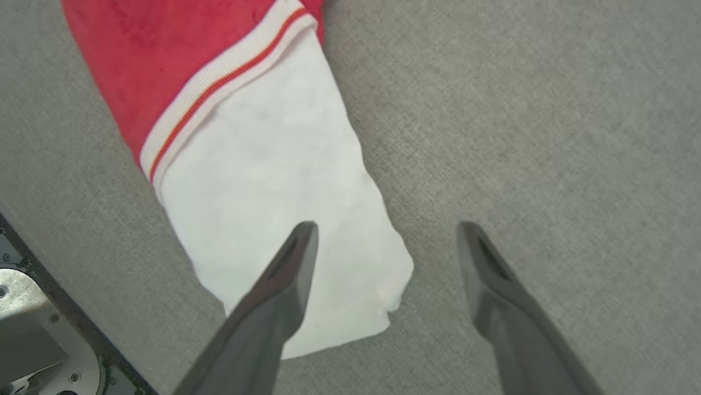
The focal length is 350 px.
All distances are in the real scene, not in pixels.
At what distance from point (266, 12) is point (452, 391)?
188mm

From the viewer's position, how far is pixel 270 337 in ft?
0.248

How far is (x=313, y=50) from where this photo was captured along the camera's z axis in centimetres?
14.5

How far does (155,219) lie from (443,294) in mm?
144

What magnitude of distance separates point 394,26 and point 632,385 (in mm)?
219

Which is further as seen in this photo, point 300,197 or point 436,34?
point 436,34

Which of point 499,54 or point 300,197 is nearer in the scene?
point 300,197

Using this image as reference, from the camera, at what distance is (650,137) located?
0.171 metres

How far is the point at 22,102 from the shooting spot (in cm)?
18.4

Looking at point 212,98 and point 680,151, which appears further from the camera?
point 680,151

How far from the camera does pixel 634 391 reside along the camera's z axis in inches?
6.21

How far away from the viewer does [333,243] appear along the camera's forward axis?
0.151 m

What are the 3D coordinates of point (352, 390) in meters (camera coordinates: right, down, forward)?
(0.001, 0.092, 0.163)

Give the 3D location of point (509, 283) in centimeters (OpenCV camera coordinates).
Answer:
(3.7, 2.0, 7.8)

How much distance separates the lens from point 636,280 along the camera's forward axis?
0.163 meters

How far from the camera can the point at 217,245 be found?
0.146m

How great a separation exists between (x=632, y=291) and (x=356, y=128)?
0.537ft

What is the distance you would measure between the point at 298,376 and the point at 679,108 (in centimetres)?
24.8

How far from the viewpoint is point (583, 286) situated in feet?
0.532

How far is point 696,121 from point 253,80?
23.3 cm

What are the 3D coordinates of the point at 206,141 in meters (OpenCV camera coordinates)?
(-0.056, -0.022, 0.143)
